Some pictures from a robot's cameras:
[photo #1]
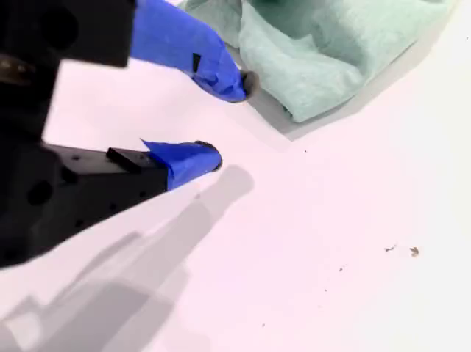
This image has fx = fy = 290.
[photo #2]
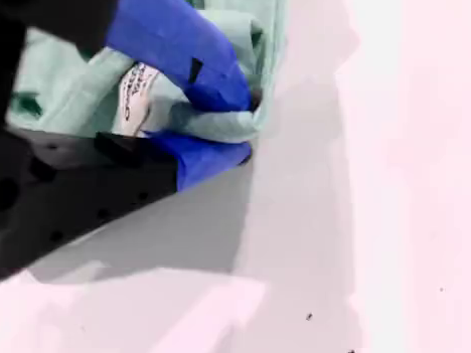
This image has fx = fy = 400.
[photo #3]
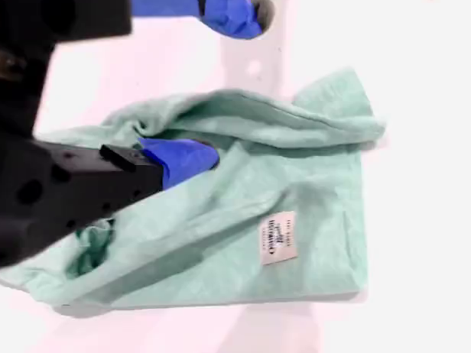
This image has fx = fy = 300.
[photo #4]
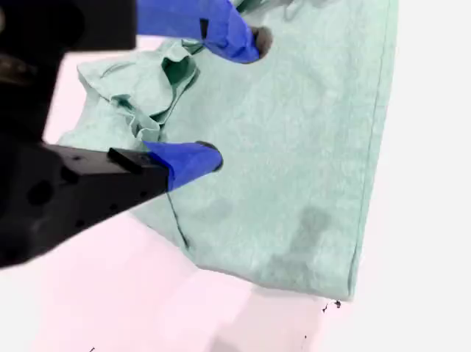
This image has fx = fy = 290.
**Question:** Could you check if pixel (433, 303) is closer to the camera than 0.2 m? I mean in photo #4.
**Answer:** Yes

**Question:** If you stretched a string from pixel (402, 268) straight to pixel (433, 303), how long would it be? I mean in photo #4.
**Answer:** approx 0.017 m

